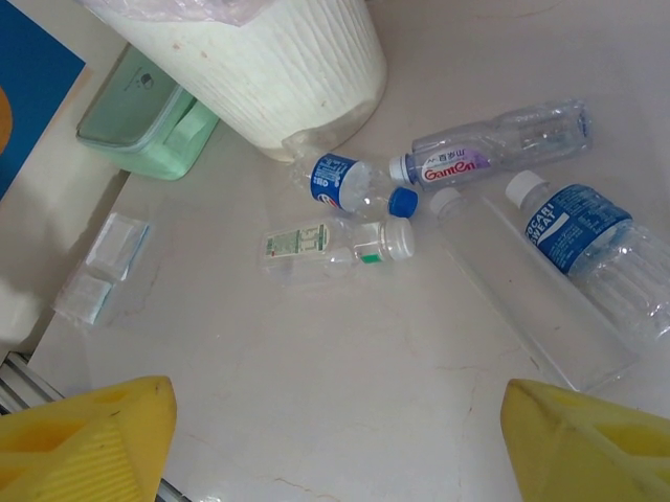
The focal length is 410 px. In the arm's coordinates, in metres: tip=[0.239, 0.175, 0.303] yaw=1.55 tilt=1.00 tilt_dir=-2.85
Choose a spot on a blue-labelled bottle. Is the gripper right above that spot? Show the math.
Blue-labelled bottle: pixel (576, 228)
Spot straight below the gripper: (493, 437)
Gap right in the image ~ 0.088 m
Gap up in the image ~ 0.139 m
Image right, in the arm's axes = (cos(yaw), sin(yaw)) = (cos(1.55), sin(1.55)) = (0.021, 1.000)
Image up, in the arm's axes = (-sin(yaw), cos(yaw)) = (-1.000, 0.021)
Move = gap right * image right + gap up * image up = 0.088 * (0.021, 1.000) + 0.139 * (-1.000, 0.021) = (-0.137, 0.091) m
Target = tip + move = (0.239, 0.175) + (-0.137, 0.091) = (0.102, 0.266) m
Distance to move = sqrt((-0.137)**2 + 0.091**2) = 0.164 m
Lined up (within 0.02 m)? 0.164 >= 0.02, so no
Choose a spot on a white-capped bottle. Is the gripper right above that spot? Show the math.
White-capped bottle: pixel (335, 246)
Spot straight below the gripper: (493, 437)
Gap right in the image ~ -0.116 m
Gap up in the image ~ 0.172 m
Image right, in the arm's axes = (cos(yaw), sin(yaw)) = (cos(1.55), sin(1.55)) = (0.021, 1.000)
Image up, in the arm's axes = (-sin(yaw), cos(yaw)) = (-1.000, 0.021)
Move = gap right * image right + gap up * image up = -0.116 * (0.021, 1.000) + 0.172 * (-1.000, 0.021) = (-0.174, -0.112) m
Target = tip + move = (0.239, 0.175) + (-0.174, -0.112) = (0.065, 0.063) m
Distance to move = sqrt((-0.174)**2 + (-0.112)**2) = 0.207 m
Lined up (within 0.02 m)? 0.207 >= 0.02, so no
